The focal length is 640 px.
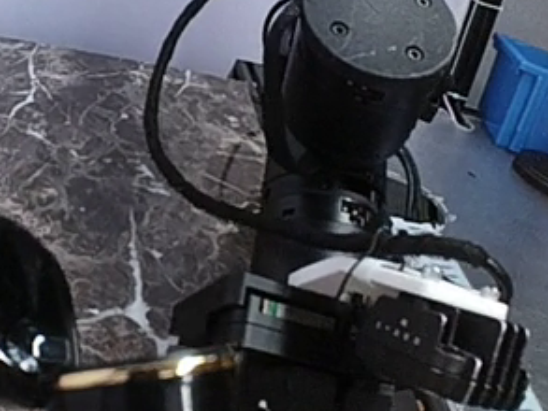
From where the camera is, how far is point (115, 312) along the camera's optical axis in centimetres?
32.7

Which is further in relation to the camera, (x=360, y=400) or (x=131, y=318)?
(x=131, y=318)

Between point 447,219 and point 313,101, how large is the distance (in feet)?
1.130

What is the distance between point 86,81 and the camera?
0.588 m

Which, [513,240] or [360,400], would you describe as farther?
[513,240]

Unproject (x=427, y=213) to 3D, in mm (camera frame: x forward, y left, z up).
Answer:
(541, -132, -8)

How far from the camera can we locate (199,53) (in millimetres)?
754

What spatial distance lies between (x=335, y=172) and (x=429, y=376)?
11.6 centimetres

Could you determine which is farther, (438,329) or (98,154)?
(98,154)

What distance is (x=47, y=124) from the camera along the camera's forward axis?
1.601ft

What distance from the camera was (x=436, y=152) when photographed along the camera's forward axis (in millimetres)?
683

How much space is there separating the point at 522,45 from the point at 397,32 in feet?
2.231

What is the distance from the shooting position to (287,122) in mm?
262

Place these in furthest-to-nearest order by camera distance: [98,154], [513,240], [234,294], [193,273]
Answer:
[513,240] → [98,154] → [193,273] → [234,294]

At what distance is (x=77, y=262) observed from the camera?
0.353 meters

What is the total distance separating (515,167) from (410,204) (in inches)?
9.14

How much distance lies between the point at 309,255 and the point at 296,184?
1.27 inches

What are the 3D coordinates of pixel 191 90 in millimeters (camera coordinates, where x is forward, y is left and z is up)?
(639, 82, 116)

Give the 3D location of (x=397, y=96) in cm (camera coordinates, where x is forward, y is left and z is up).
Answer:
(21.4, -4.2, 3.6)

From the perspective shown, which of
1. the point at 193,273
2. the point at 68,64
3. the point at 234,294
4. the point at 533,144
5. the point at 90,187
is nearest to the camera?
the point at 234,294

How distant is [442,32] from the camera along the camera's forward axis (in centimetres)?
22.0

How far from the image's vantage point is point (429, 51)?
214mm

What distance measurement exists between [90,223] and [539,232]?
0.413 metres
